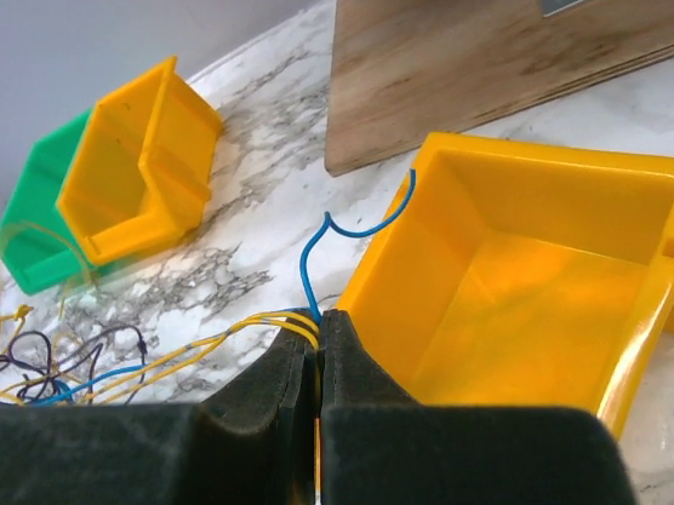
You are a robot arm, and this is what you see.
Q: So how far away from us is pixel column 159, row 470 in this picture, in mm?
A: about 32 millimeters
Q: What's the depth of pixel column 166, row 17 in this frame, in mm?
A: about 556 millimeters
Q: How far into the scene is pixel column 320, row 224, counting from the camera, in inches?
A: about 14 inches
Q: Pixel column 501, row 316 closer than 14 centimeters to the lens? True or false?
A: false
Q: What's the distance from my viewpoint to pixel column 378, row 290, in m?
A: about 0.22 meters
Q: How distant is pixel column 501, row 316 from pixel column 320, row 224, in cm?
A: about 16 centimeters
